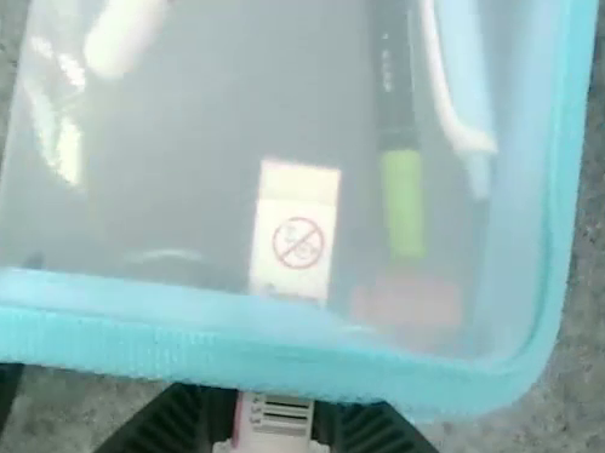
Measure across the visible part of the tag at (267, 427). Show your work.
True span ≈ 1.7 cm
Edges: (233, 424), (310, 432)
Span in pixels = √((310 - 233)² + (432 - 424)²) = 77 px
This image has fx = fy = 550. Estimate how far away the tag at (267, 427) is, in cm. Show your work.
Depth = focal length · true span / span in pixels = 550 · 1.7 / 77 = 12.1 cm
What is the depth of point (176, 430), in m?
0.101
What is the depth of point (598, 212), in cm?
20.0
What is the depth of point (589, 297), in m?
0.209
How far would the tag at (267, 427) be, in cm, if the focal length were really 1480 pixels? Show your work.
Depth = focal length · true span / span in pixels = 1480 · 1.7 / 77 = 32.7 cm
